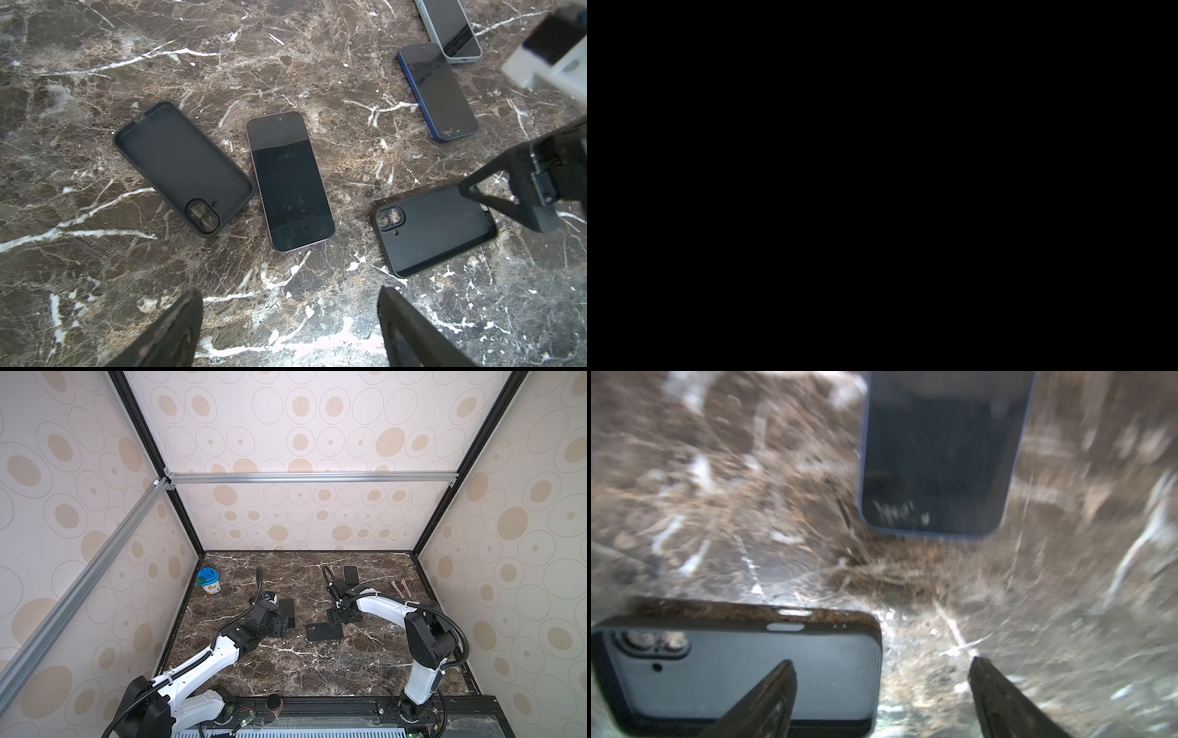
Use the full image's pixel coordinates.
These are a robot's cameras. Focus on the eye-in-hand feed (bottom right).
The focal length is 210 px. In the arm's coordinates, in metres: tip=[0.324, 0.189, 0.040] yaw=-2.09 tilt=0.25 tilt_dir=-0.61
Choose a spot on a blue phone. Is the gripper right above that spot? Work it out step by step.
Blue phone: at (937, 453)
Going straight down, the gripper lands at: (881, 634)
Error right in the image ~ 0.025 m
Error up in the image ~ 0.091 m
Image right, in the arm's axes = (cos(yaw), sin(yaw)) = (cos(-2.09), sin(-2.09)) = (-0.496, -0.868)
Image up, in the arm's axes = (-sin(yaw), cos(yaw)) = (0.868, -0.496)
Move = error right * image right + error up * image up = 0.025 * (-0.496, -0.868) + 0.091 * (0.868, -0.496) = (0.067, -0.067) m
Goal = tip + move = (0.324, 0.189) + (0.067, -0.067) = (0.391, 0.122) m
Distance to move = sqrt(0.067**2 + (-0.067)**2) = 0.095 m
Lined up (within 0.02 m)? 0.095 >= 0.02, so no
